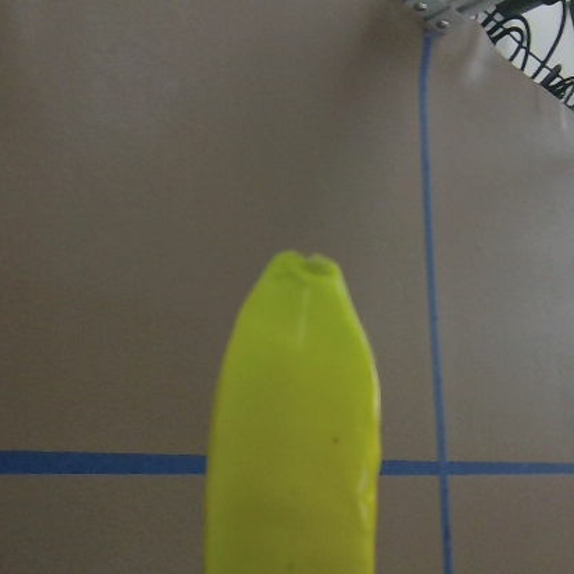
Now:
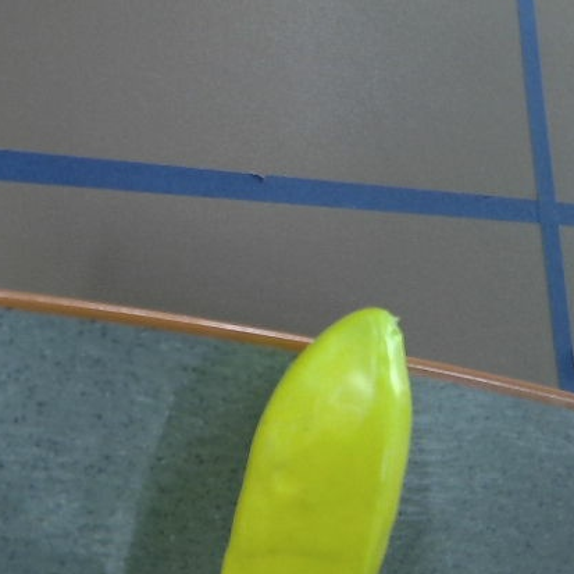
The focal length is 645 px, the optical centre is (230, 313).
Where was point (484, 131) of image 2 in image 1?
out of view
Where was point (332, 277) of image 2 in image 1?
out of view
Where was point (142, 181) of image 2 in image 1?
out of view
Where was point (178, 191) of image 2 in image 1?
out of view
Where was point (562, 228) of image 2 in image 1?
out of view
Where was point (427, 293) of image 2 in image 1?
out of view
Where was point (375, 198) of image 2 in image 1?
out of view
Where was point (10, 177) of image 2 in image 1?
out of view
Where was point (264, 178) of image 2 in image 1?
out of view
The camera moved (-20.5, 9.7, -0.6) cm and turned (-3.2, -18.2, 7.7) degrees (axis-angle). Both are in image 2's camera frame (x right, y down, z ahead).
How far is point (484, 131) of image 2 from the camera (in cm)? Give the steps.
Same point in image 1: out of view, so can't triangulate
Estimated depth ≈ 27.1 cm
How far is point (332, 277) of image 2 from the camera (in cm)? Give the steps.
Same point in image 1: out of view, so can't triangulate
Estimated depth ≈ 23.6 cm
